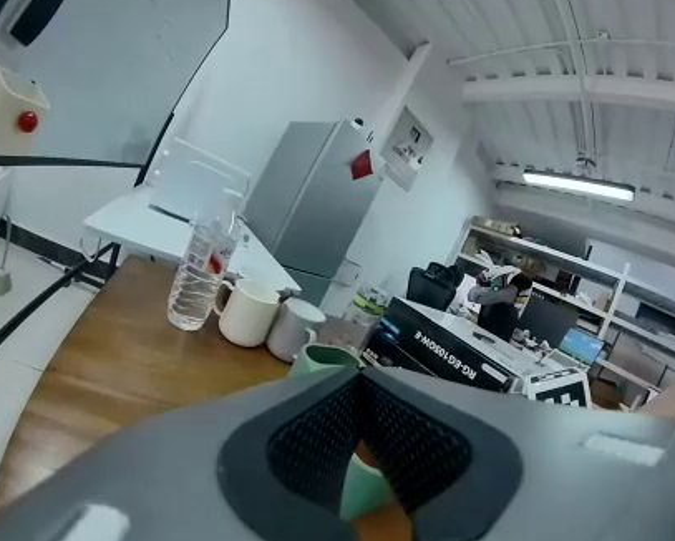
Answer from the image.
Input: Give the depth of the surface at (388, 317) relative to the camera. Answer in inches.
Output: The camera is 23.1 inches from the surface at (388, 317).
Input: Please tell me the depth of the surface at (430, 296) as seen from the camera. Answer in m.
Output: 2.161 meters.
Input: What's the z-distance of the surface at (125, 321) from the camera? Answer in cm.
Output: Close to 30.1 centimeters.
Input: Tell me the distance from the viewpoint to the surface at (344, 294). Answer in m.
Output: Looks like 2.216 meters.
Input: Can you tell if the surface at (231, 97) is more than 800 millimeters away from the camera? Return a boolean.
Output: true
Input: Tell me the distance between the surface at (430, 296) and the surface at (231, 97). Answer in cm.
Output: Just about 219.4 centimeters.
